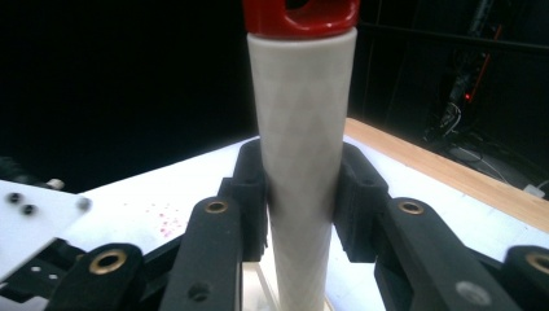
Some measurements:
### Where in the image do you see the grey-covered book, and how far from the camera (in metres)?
I can't spot any grey-covered book.

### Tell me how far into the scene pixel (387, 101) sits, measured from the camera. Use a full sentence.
Looking through the camera, pixel (387, 101) is about 1.29 m away.

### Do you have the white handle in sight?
Yes

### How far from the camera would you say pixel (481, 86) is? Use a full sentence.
From the viewpoint of this photo, pixel (481, 86) is 1.62 m away.

